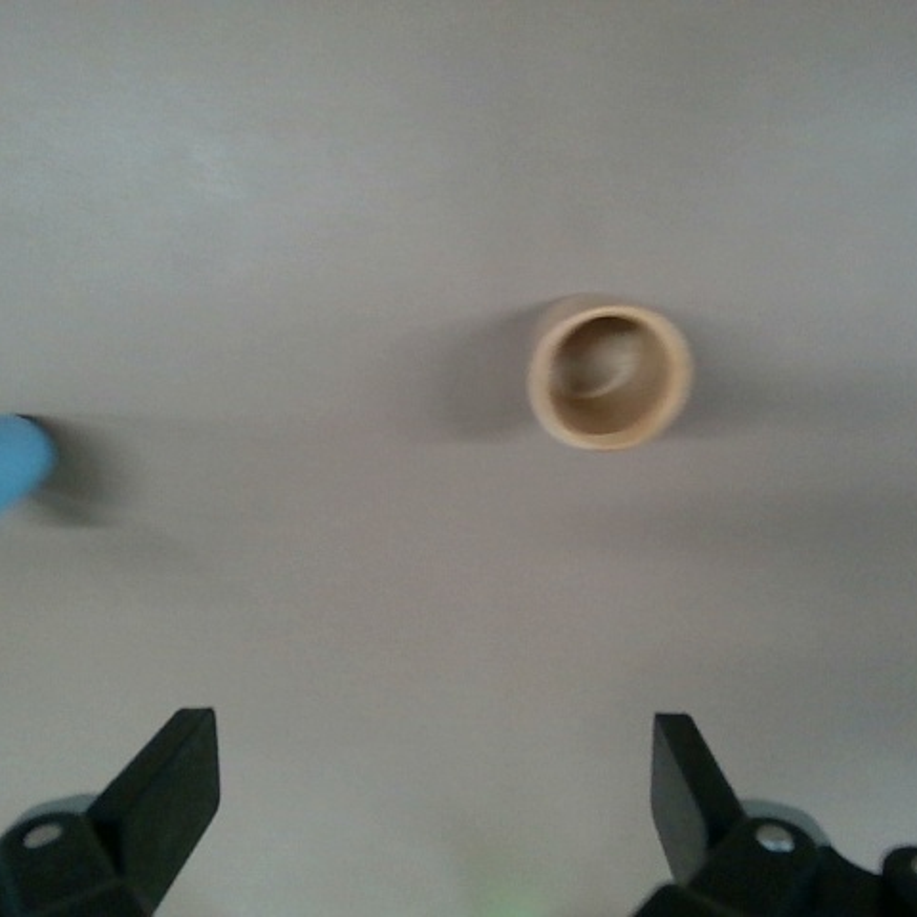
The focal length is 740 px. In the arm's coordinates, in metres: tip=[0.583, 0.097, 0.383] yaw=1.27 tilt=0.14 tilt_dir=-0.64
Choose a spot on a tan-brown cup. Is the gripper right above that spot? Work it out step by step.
Tan-brown cup: at (612, 367)
Spot straight below the gripper: (496, 411)
Error right in the picture ≈ 0.082 m
Error up in the picture ≈ 0.034 m
Picture right, in the arm's axes = (cos(yaw), sin(yaw)) = (cos(1.27), sin(1.27)) = (0.296, 0.955)
Picture up, in the arm's axes = (-sin(yaw), cos(yaw)) = (-0.955, 0.296)
Move = error right · picture right + error up · picture up = 0.082 · (0.296, 0.955) + 0.034 · (-0.955, 0.296) = (-0.008, 0.088) m
Target = tip + move = (0.583, 0.097) + (-0.008, 0.088) = (0.575, 0.185) m
Length of the move = √((-0.008)² + 0.088²) = 0.088 m
Lined up (within 0.02 m)? 0.088 ≥ 0.02, so no
